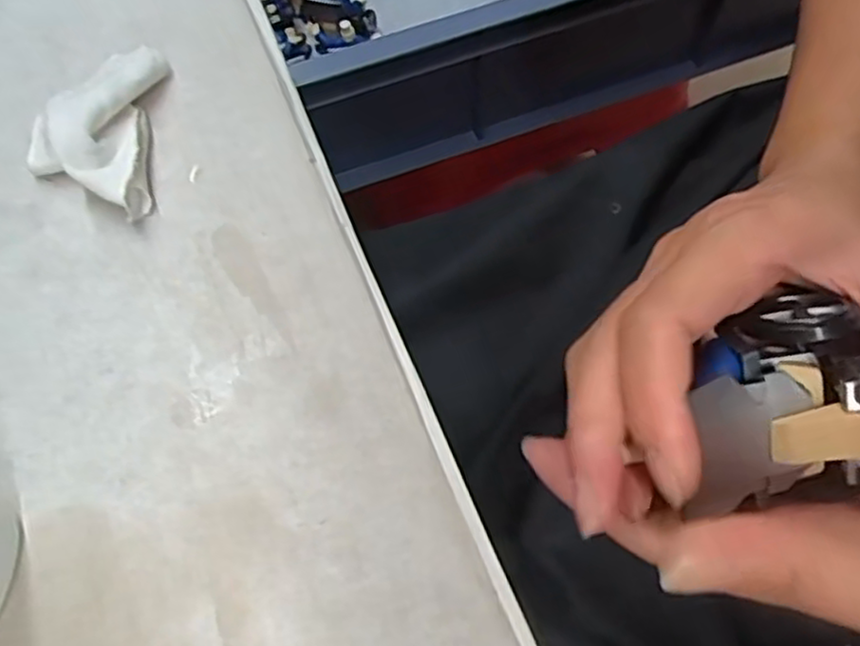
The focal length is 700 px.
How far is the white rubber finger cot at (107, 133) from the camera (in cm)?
21.6
